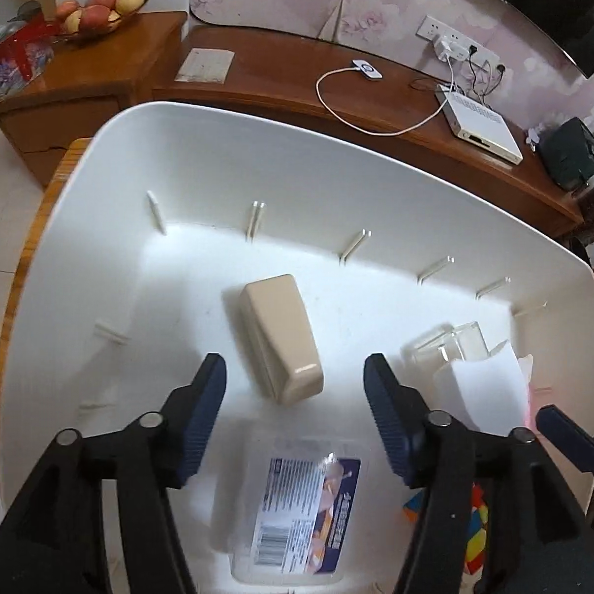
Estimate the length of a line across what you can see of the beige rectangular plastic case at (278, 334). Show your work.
Actual size ~ 5.7 cm
Endpoints: (261, 280), (299, 401)
Size in pixels = sqrt((299 - 261)**2 + (401 - 280)**2) = 127 px
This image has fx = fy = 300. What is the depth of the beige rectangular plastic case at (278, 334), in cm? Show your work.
Depth = focal length * actual size / size in pixels = 300 * 5.7 / 127 = 13.5 cm
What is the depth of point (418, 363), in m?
0.175
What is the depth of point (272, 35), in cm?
71.1
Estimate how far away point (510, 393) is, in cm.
12.3
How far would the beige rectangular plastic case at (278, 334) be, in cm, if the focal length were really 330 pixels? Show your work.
Depth = focal length * actual size / size in pixels = 330 * 5.7 / 127 = 14.8 cm
